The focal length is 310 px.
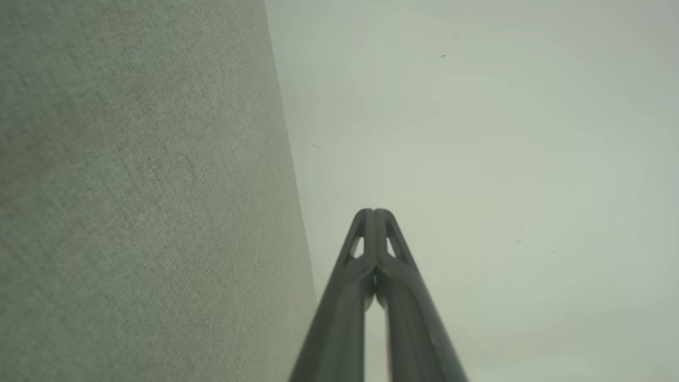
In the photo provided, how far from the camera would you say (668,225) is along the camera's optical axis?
2.143ft

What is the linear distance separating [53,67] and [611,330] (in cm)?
130.4

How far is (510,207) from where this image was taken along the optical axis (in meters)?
0.670

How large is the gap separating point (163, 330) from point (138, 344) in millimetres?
19

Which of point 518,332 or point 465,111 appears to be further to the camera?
point 518,332

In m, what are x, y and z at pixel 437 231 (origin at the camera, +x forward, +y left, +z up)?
(0.738, -0.241, -0.099)

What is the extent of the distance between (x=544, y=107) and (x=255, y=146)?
1.781 ft

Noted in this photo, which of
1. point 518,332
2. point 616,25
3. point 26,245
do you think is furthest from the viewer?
point 518,332

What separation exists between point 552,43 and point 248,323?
0.628 meters

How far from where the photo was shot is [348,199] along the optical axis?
74.0 cm

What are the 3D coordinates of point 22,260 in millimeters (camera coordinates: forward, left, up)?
(118, 120, -27)

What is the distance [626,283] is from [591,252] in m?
0.196

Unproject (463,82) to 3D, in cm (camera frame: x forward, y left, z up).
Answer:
(55.5, -23.3, 20.4)

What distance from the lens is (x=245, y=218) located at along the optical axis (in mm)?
289

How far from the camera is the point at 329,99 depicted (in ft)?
1.982

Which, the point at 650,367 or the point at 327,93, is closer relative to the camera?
the point at 327,93

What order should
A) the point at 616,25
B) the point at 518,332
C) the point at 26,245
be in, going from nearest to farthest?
1. the point at 26,245
2. the point at 616,25
3. the point at 518,332

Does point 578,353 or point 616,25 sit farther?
point 578,353

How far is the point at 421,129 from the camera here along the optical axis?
617 millimetres

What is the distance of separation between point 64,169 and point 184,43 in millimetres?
110

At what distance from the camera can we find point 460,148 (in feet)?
2.051

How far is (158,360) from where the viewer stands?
18.9 centimetres

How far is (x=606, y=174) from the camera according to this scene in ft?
1.960
